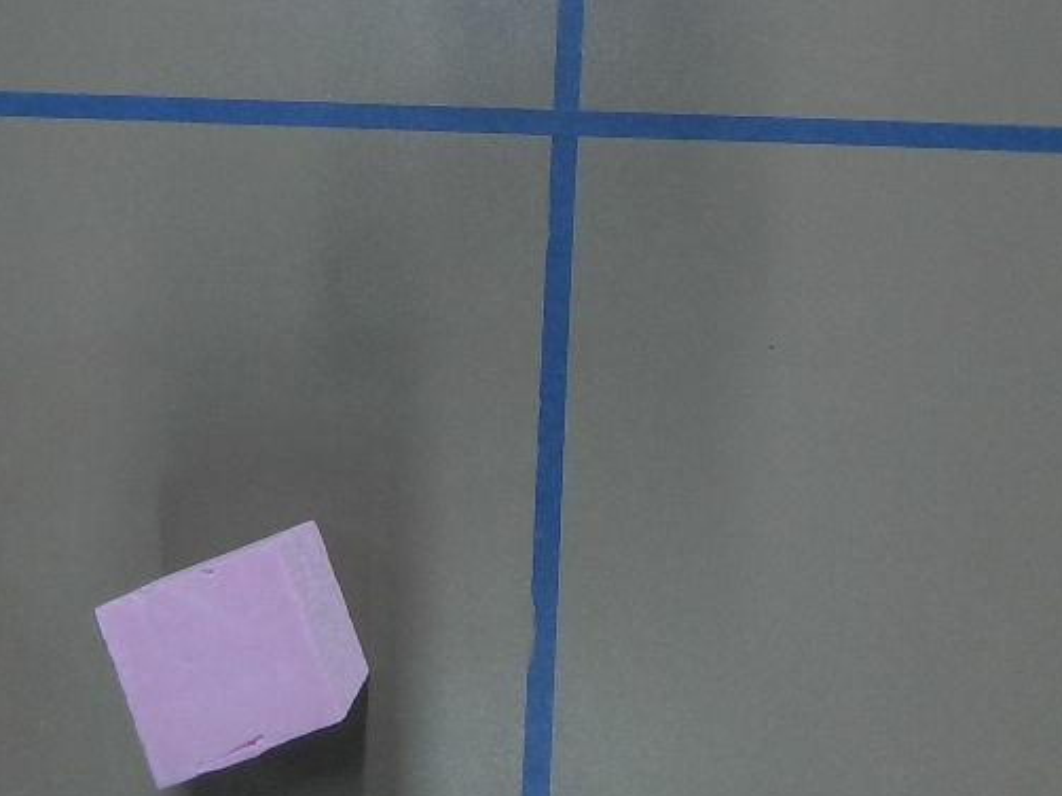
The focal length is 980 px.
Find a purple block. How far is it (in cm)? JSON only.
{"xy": [235, 653], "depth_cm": 30.5}
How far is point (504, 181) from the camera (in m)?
0.38
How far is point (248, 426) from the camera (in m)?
0.37
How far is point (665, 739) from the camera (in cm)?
35.9
